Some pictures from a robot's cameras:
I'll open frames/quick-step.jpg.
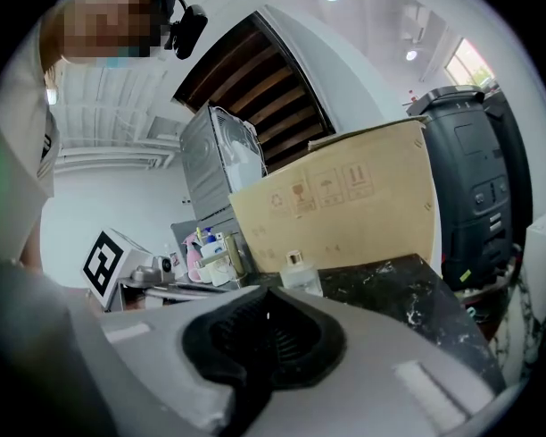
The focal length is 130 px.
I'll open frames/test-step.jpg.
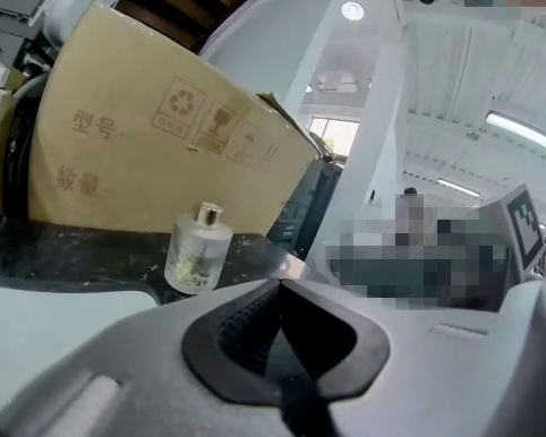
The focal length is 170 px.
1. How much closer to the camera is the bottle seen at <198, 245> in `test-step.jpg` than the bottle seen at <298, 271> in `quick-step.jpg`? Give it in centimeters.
4.3 cm
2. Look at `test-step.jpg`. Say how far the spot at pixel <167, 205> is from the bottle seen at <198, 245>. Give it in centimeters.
about 13.3 cm
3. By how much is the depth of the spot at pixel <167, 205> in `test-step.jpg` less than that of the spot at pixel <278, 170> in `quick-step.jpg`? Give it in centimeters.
5.4 cm
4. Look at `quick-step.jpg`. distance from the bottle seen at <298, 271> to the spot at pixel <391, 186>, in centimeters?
about 23.4 cm
